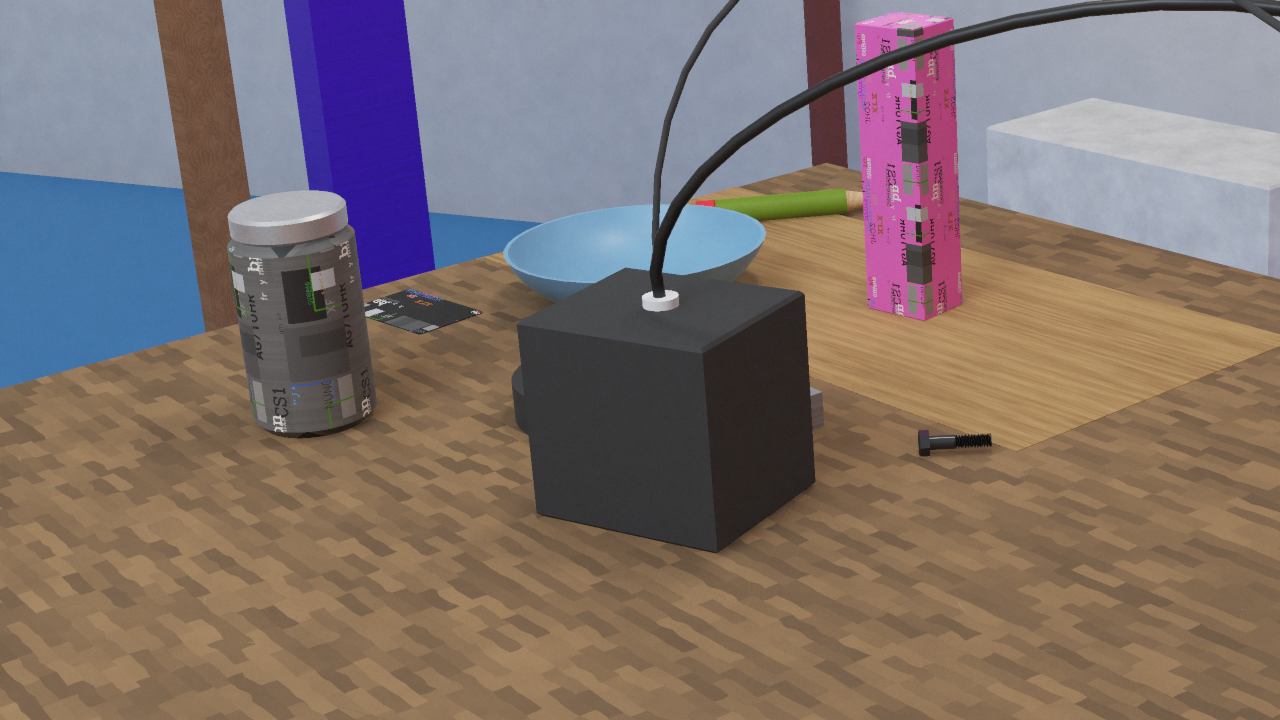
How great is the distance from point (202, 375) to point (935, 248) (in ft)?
1.553

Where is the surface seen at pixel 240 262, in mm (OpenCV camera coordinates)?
(-228, -56, 1240)

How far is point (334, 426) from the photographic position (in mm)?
1267

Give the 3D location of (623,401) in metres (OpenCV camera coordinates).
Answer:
(-0.008, 0.021, 1.078)

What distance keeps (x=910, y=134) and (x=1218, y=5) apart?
42.6 centimetres

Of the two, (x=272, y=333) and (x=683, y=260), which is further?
(x=683, y=260)

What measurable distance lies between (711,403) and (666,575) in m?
0.087

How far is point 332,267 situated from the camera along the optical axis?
124.1 cm

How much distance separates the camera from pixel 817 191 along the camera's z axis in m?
1.609

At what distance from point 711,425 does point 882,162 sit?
363mm

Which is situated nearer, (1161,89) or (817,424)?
(817,424)

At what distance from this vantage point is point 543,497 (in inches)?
44.54

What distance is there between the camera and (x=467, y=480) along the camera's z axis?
1192mm

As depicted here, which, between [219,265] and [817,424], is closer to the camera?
[817,424]

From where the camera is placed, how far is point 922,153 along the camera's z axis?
134.1 cm

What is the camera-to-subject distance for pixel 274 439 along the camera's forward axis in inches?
50.15

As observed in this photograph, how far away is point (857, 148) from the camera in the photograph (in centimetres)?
415.7
